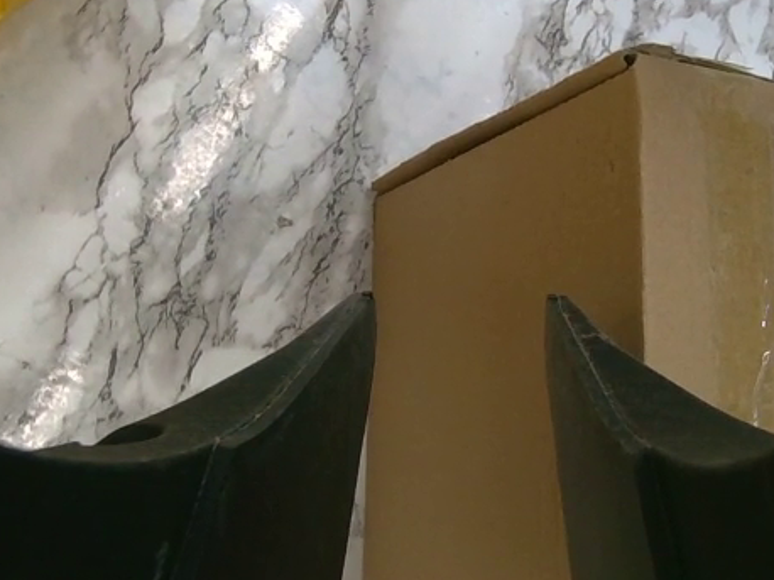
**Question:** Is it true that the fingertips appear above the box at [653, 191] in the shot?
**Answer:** No.

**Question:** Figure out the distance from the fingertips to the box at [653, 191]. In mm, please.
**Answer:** Around 50 mm.

